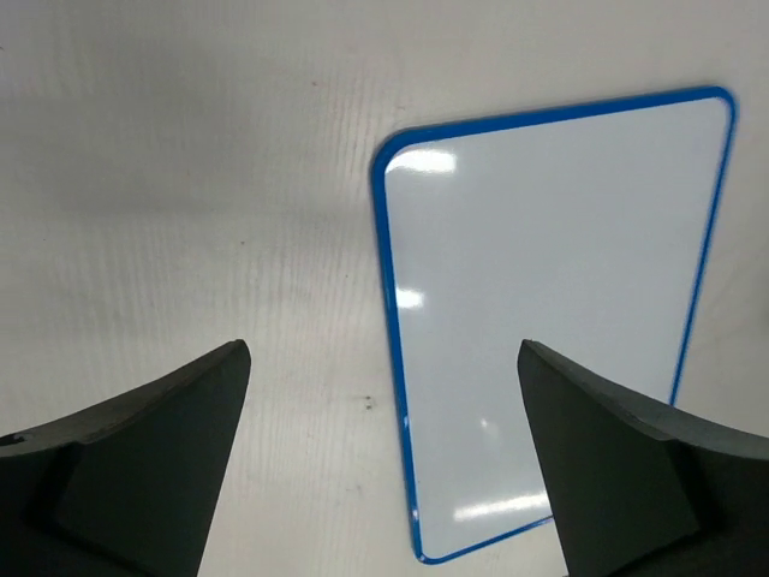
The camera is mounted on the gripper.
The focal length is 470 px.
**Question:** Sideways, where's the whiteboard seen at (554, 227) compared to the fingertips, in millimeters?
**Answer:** Right 89 millimeters

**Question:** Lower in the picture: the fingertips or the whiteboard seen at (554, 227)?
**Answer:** The fingertips

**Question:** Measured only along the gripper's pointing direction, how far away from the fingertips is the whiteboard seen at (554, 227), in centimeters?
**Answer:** 10.4 centimeters

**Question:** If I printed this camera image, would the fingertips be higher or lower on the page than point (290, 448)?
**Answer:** Higher

